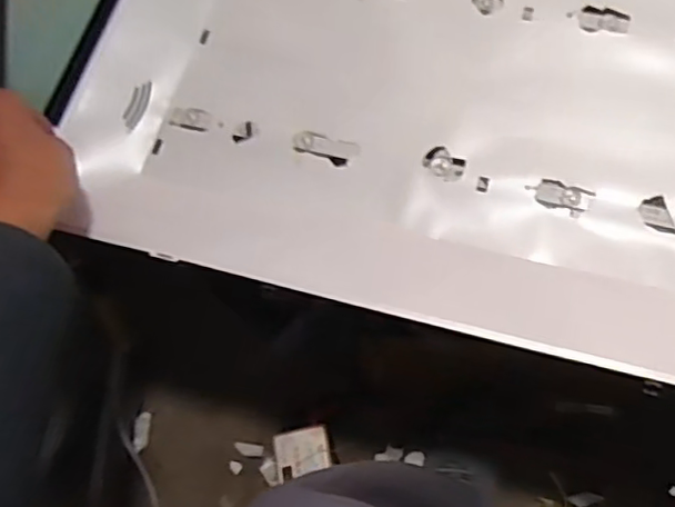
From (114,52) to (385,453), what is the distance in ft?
1.559

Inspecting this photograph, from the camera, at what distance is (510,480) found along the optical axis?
0.727 metres

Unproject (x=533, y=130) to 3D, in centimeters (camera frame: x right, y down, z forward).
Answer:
(15.7, -9.8, 52.6)

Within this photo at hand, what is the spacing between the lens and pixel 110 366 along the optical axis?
2.762 feet

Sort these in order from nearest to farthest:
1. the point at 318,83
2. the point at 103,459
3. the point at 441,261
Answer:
1. the point at 441,261
2. the point at 318,83
3. the point at 103,459

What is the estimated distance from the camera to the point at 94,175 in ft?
1.919

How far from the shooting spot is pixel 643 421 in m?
0.687

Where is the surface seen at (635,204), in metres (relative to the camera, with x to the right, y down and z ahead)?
(0.228, -0.038, 0.490)

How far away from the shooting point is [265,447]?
782 millimetres

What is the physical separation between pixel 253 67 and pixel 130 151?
0.405 feet

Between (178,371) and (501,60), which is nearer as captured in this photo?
(501,60)

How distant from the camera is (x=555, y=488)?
0.712m

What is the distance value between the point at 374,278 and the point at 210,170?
164 millimetres

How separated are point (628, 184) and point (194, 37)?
395mm

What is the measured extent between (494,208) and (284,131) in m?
0.191

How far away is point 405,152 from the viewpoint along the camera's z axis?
0.552 meters

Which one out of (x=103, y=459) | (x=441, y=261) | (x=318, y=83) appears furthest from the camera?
(x=103, y=459)

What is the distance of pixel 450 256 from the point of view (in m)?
0.529

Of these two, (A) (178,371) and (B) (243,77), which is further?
(A) (178,371)

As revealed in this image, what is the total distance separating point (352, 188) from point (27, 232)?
22.3cm

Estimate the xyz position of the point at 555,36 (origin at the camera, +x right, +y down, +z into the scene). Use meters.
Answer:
(0.182, -0.182, 0.544)

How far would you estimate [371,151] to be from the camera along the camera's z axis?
22.22 inches

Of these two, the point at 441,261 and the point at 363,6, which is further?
the point at 363,6
